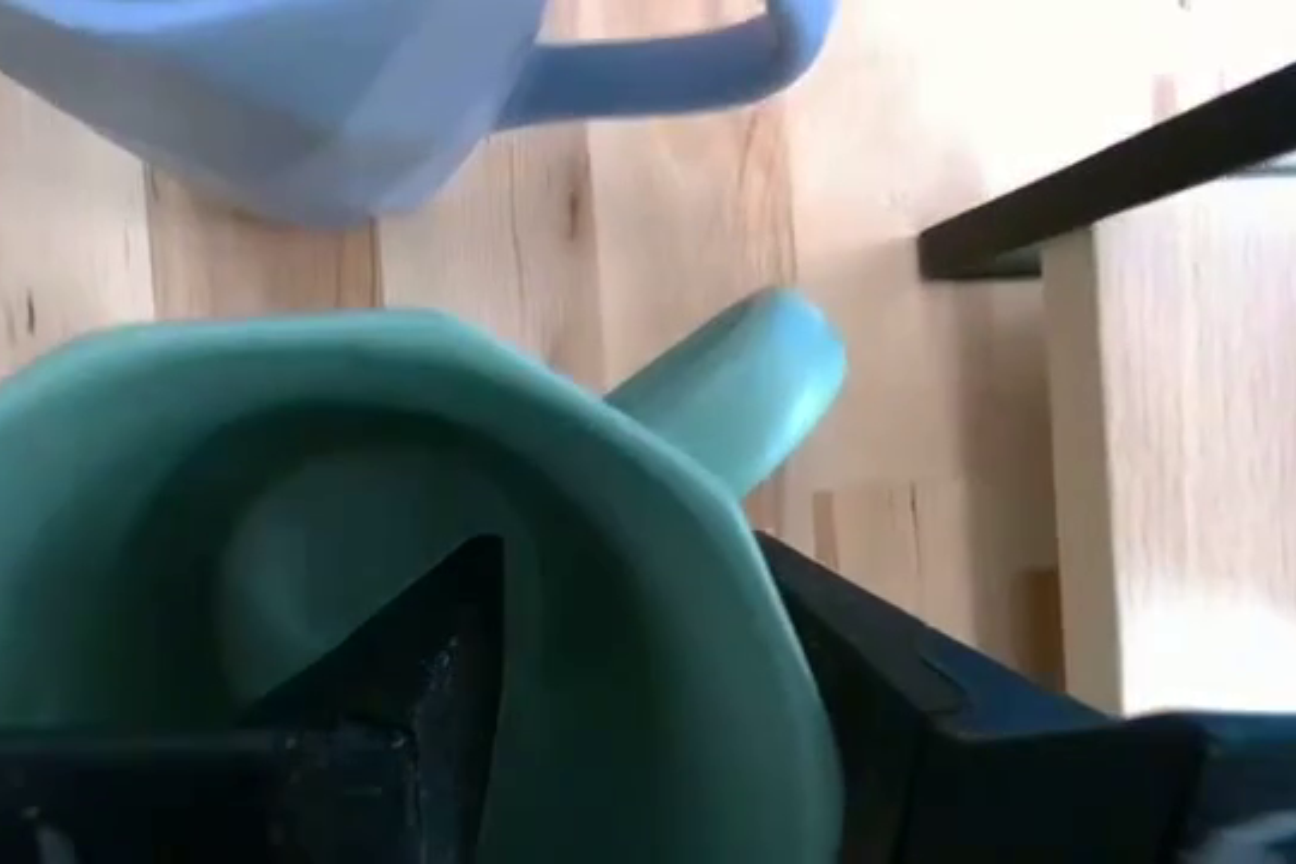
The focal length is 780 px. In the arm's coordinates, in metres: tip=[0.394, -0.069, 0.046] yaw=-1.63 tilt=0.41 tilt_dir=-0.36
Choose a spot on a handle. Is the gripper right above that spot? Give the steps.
Handle: at (718, 68)
Going straight down, the gripper lands at: (625, 566)
Error right in the image ≈ 0.013 m
Error up in the image ≈ 0.070 m
Image right, in the arm's axes = (cos(yaw), sin(yaw)) = (cos(-1.63), sin(-1.63)) = (-0.059, -0.998)
Image up, in the arm's axes = (-sin(yaw), cos(yaw)) = (0.998, -0.059)
Move = error right * image right + error up * image up = 0.013 * (-0.059, -0.998) + 0.070 * (0.998, -0.059) = (0.069, -0.017) m
Goal = tip + move = (0.394, -0.069) + (0.069, -0.017) = (0.463, -0.086) m
Length of the move = sqrt(0.069^2 + (-0.017)^2) = 0.071 m
Lined up (within 0.02 m)? 0.071 >= 0.02, so no
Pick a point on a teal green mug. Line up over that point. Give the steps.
Teal green mug: at (186, 500)
Going straight down, the gripper lands at: (625, 566)
Error right in the image ≈ -0.059 m
Error up in the image ≈ 0.010 m
Image right, in the arm's axes = (cos(yaw), sin(yaw)) = (cos(-1.63), sin(-1.63)) = (-0.059, -0.998)
Image up, in the arm's axes = (-sin(yaw), cos(yaw)) = (0.998, -0.059)
Move = error right * image right + error up * image up = -0.059 * (-0.059, -0.998) + 0.010 * (0.998, -0.059) = (0.013, 0.058) m
Goal = tip + move = (0.394, -0.069) + (0.013, 0.058) = (0.407, -0.011) m
Length of the move = sqrt(0.013^2 + 0.058^2) = 0.059 m
Lined up already (within 0.02 m)? 0.059 >= 0.02, so no
